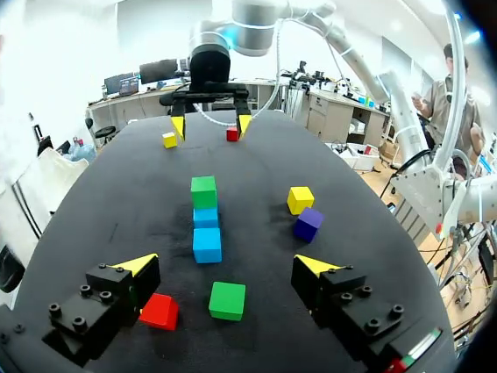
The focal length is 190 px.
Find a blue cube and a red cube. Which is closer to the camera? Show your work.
Blue cube: pixel (208, 251), depth ≈ 19.4 cm
Red cube: pixel (159, 313), depth ≈ 13.1 cm
Compare the depths: 13.1 < 19.4
Closer: red cube
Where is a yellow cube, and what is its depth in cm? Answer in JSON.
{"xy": [301, 198], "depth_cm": 25.2}
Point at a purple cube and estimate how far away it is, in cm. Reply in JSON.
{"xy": [308, 221], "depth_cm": 21.8}
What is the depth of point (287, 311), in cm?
15.6
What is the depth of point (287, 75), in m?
2.068
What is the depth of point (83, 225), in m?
0.247
